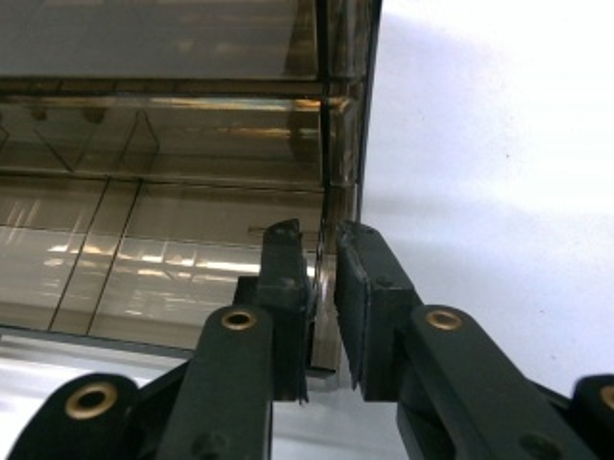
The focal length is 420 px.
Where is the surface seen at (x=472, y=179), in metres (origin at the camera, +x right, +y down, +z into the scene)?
(0.058, -0.018, 0.151)

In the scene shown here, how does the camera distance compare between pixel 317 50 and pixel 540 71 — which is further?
pixel 540 71

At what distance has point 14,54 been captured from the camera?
0.068 m

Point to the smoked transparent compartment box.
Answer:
(118,192)

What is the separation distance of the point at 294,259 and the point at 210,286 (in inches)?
1.89

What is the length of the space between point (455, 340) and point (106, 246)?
0.115 meters

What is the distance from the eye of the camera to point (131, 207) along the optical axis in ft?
0.474

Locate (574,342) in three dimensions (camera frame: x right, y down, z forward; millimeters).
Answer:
(75, 32, 121)

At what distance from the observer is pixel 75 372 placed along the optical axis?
110mm

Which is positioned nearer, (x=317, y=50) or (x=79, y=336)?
(x=317, y=50)

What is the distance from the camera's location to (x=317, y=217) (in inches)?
5.26

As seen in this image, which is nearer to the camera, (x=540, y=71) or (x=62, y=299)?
(x=62, y=299)

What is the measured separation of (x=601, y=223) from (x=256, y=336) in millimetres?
129

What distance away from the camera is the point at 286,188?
0.137 m

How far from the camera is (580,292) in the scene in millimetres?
128

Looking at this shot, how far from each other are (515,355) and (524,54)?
12.9 centimetres

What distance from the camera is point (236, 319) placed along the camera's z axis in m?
0.067

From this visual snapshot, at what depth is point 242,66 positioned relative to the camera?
0.067 meters
